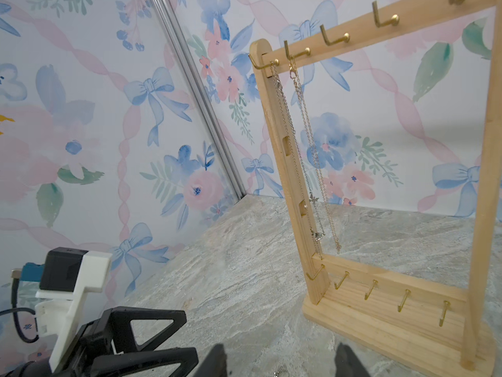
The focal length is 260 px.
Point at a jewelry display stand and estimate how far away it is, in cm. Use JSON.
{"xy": [415, 319], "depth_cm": 36.0}
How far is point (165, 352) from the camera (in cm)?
22.5
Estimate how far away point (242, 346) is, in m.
0.425
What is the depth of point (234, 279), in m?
0.564
